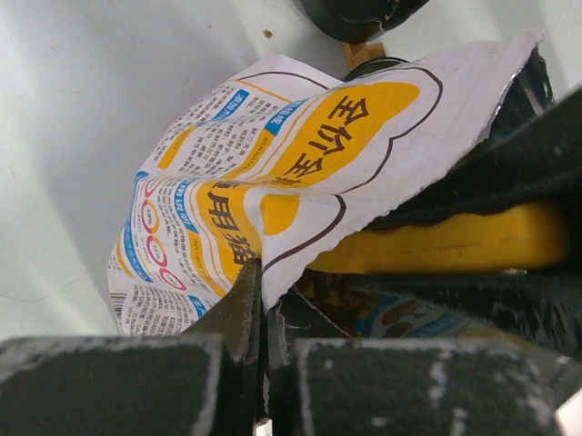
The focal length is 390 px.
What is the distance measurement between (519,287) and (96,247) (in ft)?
1.14

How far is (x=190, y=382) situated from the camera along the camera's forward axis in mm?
32

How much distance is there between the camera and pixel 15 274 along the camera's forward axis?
0.34 m

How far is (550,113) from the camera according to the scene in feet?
0.36

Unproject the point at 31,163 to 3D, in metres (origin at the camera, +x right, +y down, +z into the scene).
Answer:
(-0.234, -0.049, 0.339)

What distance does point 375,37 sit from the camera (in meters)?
0.41

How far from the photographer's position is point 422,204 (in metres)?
0.16

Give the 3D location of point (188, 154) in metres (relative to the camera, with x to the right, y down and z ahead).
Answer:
(-0.058, -0.036, 0.217)

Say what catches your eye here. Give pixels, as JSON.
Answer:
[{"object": "bag", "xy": [246, 182]}]

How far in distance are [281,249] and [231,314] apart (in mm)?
33

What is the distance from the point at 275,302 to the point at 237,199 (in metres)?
0.06

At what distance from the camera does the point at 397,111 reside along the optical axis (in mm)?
152

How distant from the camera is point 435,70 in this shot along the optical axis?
15.7cm

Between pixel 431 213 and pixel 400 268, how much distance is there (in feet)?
0.10

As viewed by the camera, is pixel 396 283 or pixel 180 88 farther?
pixel 180 88

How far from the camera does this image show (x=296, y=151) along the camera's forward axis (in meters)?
0.17

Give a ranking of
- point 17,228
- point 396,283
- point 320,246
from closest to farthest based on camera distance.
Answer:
point 320,246, point 396,283, point 17,228

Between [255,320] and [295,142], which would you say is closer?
[255,320]
